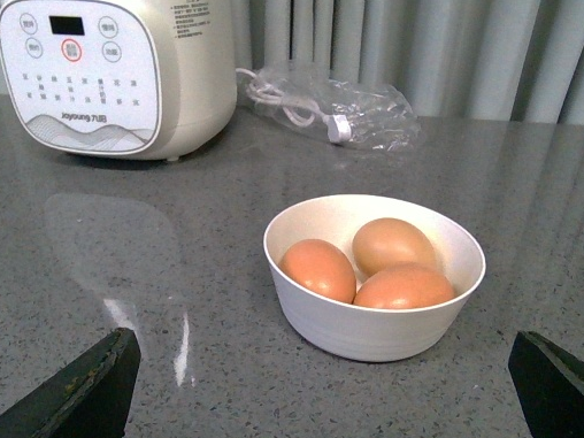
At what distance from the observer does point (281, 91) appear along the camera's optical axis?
60.0 cm

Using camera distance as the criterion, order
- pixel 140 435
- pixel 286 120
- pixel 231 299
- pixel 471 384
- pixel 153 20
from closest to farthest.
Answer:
pixel 140 435 < pixel 471 384 < pixel 231 299 < pixel 153 20 < pixel 286 120

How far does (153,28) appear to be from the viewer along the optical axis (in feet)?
1.228

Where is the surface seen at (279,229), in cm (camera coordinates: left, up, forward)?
(0.7, -0.6, 26.8)

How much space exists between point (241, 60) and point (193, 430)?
54.4cm

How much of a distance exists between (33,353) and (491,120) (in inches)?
24.51

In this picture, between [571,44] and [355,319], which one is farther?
[571,44]

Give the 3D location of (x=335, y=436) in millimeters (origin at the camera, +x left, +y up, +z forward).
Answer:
(-19, -95, 196)

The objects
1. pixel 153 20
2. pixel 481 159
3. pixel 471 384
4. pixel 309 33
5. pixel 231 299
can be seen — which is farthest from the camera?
pixel 309 33

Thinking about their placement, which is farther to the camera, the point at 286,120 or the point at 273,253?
the point at 286,120

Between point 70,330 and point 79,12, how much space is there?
264mm

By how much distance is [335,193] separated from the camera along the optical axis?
1.370 feet

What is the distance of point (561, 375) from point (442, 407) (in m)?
0.143

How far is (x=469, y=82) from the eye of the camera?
25.80 inches

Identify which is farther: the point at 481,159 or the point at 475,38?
the point at 475,38

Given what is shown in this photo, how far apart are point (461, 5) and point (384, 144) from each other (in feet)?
0.751

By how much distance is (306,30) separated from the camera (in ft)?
2.011

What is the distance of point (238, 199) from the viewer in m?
0.398

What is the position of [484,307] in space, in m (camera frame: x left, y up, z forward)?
(-0.117, -0.054, 0.279)

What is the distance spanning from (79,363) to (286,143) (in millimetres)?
466

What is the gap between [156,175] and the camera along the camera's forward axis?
440 millimetres

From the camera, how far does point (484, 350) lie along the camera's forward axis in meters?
0.246

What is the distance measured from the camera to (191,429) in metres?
0.196
